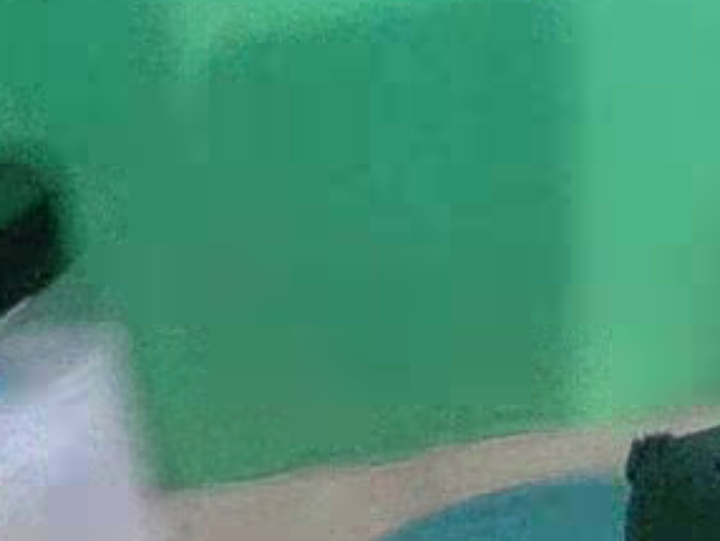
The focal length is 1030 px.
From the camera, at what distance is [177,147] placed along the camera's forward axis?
37.1 cm

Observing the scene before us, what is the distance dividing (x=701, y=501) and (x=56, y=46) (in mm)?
309

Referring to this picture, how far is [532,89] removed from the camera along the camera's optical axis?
1.254ft

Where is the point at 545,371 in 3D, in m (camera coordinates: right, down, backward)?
(0.074, 0.041, -0.428)

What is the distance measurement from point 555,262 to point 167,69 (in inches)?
6.48

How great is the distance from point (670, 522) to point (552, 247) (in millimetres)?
319

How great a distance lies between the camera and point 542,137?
39.0cm

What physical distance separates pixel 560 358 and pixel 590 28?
0.129 metres

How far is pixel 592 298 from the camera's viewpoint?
0.419 m

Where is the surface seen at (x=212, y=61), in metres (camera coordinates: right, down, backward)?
(-0.052, -0.072, -0.360)

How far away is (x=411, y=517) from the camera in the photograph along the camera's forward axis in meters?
0.378

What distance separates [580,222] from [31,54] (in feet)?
0.693

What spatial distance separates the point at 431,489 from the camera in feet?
1.284

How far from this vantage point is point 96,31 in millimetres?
351

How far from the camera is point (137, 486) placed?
1.131 feet

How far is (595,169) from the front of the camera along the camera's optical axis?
1.306 feet

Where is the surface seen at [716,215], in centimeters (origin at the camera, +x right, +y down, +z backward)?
(13.3, -2.0, -41.4)
